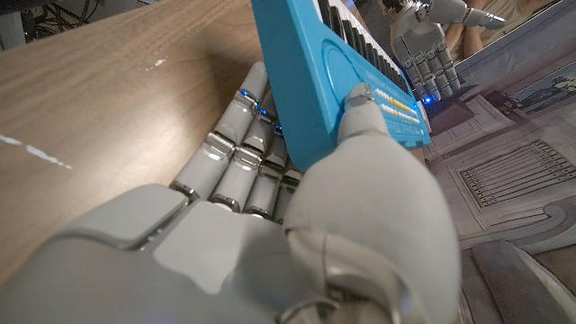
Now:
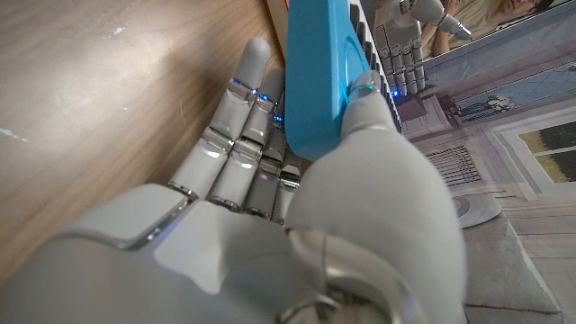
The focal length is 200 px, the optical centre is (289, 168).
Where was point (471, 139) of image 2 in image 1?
[547, 130]
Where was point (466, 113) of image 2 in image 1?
[529, 104]
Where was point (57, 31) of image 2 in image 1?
[105, 66]
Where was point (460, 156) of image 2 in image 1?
[539, 152]
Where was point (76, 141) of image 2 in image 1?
[117, 168]
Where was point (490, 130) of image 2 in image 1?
[572, 115]
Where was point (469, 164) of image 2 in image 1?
[557, 159]
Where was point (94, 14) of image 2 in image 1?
[139, 50]
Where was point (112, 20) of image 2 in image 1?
[153, 54]
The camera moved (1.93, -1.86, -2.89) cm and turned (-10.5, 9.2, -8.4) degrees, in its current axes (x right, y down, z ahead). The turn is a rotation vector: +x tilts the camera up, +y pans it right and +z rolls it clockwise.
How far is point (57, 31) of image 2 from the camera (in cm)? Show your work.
In image 1: (105, 66)
Lens distortion: small, but non-square pixels can throw off triangulation
Depth by eye ~ 11.6 cm
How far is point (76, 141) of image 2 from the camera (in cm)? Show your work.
In image 1: (117, 168)
Lens distortion: small
Without the rotation = (117, 168) rotated by (10.5, -9.2, 8.4) degrees = (50, 94)
Disparity in y = 94 - 141 = -47 px
Pixels from centre = 94 - 168 = -74 px
Depth = (focal length * move down - pixels from centre * move ahead) / disparity = (200 * (-1.86) - (-74) * (-2.89)) / (-47) = (-372 - 213.86) / (-47) = -585.86 / (-47) = 12.5 cm
